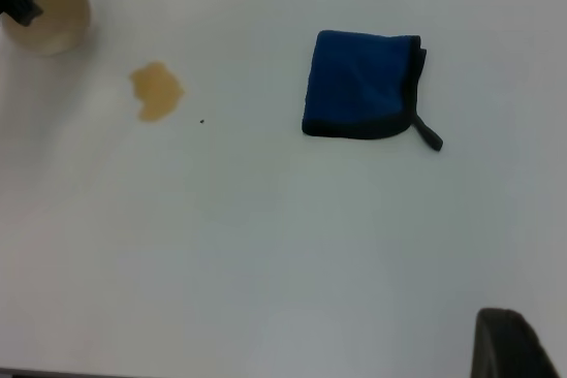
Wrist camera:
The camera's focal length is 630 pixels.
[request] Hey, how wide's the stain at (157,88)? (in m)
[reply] 0.041
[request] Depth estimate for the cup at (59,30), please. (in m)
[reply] 0.618
